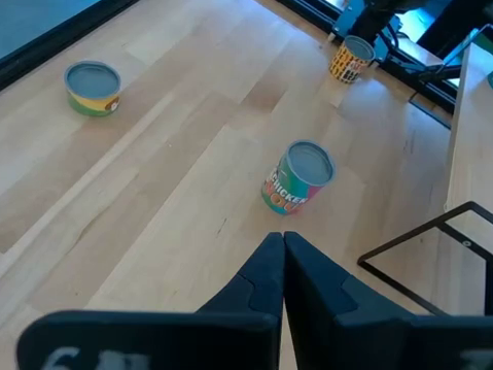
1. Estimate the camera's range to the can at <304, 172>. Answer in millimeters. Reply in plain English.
The estimated depth of the can at <304, 172> from the camera is 395 mm.
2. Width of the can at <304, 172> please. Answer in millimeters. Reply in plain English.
The span of the can at <304, 172> from edge to edge is 58 mm.
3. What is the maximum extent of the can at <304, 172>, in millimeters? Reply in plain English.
Lengthwise, the can at <304, 172> comes in at around 100 mm.
